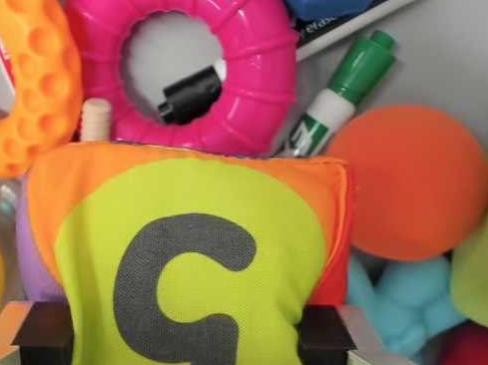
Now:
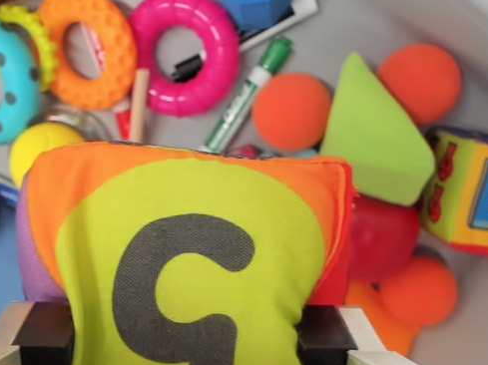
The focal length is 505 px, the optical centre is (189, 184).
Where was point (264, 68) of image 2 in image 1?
[341, 93]
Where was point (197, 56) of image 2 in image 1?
[209, 71]
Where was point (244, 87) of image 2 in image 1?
[302, 131]
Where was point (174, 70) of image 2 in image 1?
[163, 99]
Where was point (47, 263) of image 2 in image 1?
moved
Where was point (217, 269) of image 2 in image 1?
moved
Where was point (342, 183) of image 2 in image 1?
moved
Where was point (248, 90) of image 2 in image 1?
[310, 136]
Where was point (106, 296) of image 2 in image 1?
moved
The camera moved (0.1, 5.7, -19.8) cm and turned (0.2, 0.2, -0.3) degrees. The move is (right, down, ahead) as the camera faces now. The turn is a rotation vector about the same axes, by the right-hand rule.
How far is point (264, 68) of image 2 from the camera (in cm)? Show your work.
Match in image 1: (341, 93)
Lens distortion: small
Corrected for the turn = (341, 93) rotated by (-0.2, -0.2, 0.3) degrees = (339, 96)
Shift in x = 339 - 264 = 75 px
Pixels from centre = 339 - 189 = 150 px
Depth = (focal length * move right - pixels from centre * move ahead) / shift = (505 * 0.1 - 150 * (-19.8)) / 75 = (50.5 - (-2970)) / 75 = 3020.5 / 75 = 40.3 cm
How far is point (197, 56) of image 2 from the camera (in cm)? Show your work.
Match in image 1: (209, 71)
Lens distortion: small
Corrected for the turn = (209, 71) rotated by (-0.2, -0.2, 0.3) degrees = (208, 73)
Shift in y = 73 - 56 = 17 px
Pixels from centre = 73 - 184 = -111 px
Depth = (focal length * move down - pixels from centre * move ahead) / shift = (505 * 5.7 - (-111) * (-19.8)) / 17 = (2878.5 - 2197.8) / 17 = 680.7 / 17 = 40.0 cm
